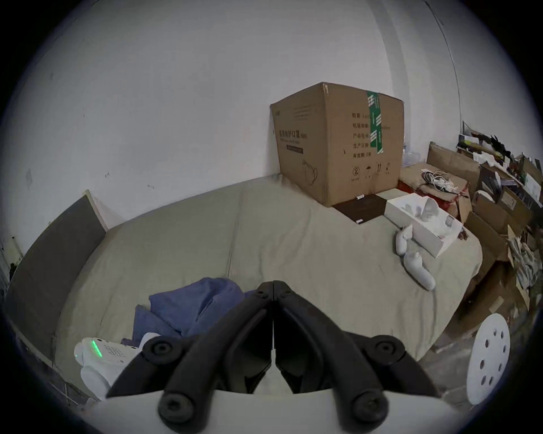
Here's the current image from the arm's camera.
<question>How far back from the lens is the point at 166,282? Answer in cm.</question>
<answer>39.9</answer>
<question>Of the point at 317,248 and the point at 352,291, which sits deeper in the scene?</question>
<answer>point at 317,248</answer>
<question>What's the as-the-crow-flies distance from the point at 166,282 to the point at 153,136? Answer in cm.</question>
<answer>89.6</answer>
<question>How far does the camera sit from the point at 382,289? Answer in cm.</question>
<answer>29.6</answer>
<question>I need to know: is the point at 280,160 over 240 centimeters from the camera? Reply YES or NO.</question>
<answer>NO</answer>
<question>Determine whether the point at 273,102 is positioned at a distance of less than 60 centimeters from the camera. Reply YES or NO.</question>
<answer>NO</answer>
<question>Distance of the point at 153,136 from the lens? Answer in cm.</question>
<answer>74.9</answer>
